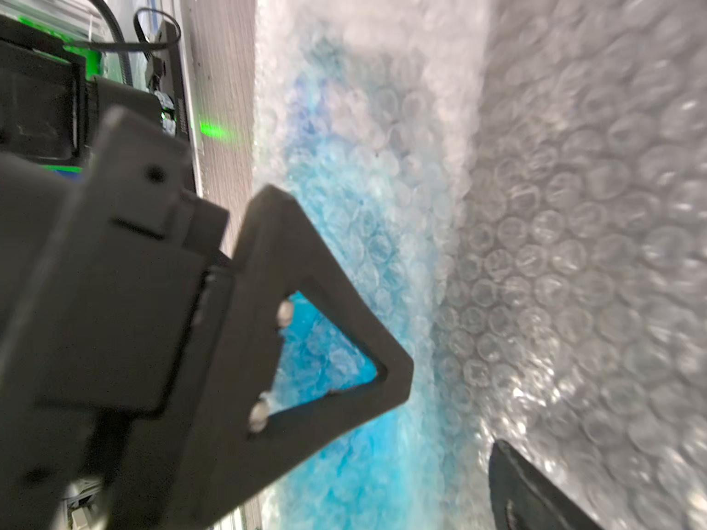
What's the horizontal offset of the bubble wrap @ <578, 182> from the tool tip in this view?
It's 2.6 inches right.

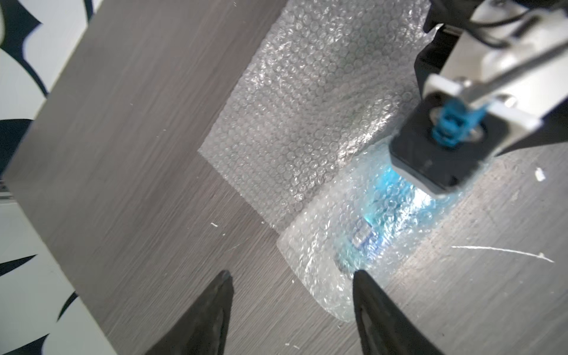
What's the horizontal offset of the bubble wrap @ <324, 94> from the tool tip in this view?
It's 1.6 inches right.

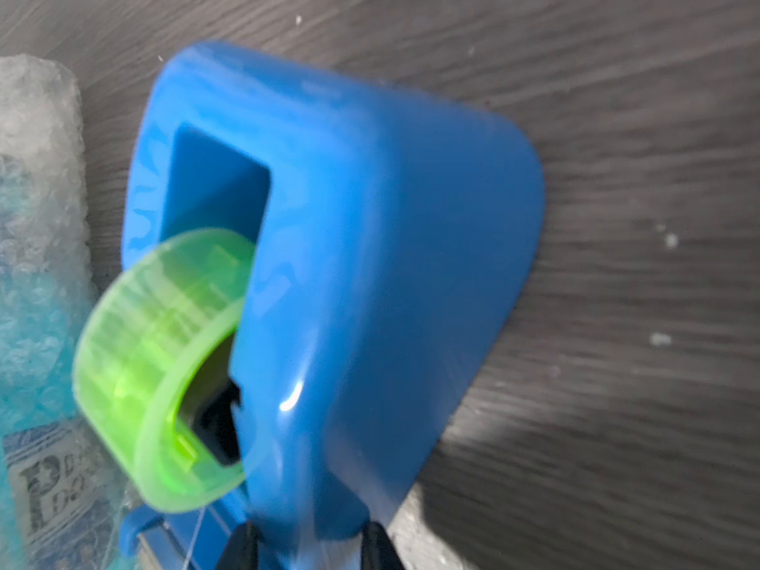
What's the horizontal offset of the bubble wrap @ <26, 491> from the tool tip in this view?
It's 4.5 inches left.

